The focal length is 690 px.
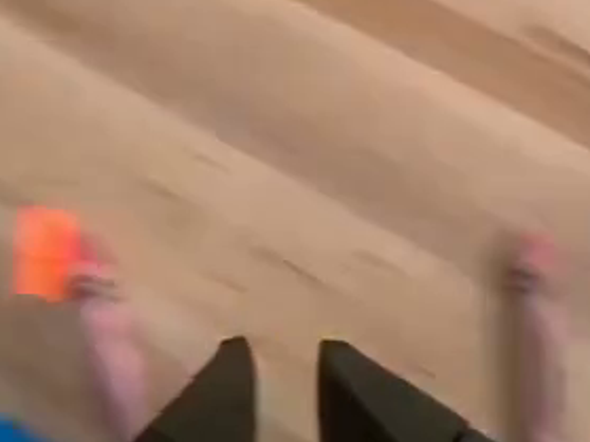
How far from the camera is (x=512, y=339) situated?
180 millimetres

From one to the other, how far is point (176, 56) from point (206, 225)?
0.049 metres

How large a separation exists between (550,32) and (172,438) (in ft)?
0.523

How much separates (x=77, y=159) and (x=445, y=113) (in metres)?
0.102

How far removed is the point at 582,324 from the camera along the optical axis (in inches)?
7.07

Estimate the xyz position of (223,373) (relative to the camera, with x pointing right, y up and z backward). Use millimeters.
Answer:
(-10, -20, -88)

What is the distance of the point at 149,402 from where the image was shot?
0.183m

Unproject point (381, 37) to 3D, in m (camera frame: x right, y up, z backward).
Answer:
(0.023, 0.049, -0.190)

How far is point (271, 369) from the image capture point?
0.182 m

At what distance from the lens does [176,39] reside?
193 millimetres

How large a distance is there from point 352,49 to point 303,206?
4.4 cm

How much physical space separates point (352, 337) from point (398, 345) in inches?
0.48

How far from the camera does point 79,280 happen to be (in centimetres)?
18.7

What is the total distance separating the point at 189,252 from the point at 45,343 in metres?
0.049

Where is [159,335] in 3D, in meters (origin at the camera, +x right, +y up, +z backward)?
(-0.037, -0.031, -0.185)

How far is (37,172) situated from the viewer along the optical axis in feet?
0.628

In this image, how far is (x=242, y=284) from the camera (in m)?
0.185

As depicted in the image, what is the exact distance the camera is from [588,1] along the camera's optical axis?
188mm
